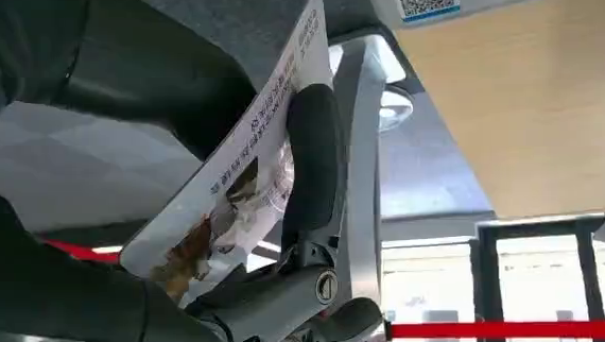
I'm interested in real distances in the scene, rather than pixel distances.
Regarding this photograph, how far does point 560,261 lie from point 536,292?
25.3cm

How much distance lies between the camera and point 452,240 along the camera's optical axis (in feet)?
10.28

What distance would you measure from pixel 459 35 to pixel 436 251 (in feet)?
10.31

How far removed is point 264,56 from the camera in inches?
60.31

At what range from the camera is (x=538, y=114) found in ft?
1.05

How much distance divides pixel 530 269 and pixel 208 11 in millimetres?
2658

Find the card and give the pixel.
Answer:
[238, 174]

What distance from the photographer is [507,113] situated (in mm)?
319

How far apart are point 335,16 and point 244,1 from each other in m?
0.26

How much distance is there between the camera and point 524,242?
304.7 centimetres

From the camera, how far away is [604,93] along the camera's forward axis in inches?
11.55

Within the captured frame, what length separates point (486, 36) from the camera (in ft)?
0.80

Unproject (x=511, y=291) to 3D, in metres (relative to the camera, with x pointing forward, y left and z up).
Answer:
(2.994, -1.363, -0.790)

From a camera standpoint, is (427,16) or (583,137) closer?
(427,16)

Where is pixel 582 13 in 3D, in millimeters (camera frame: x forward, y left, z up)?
(225, -135, 76)

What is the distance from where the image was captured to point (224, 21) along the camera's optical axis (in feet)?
4.50
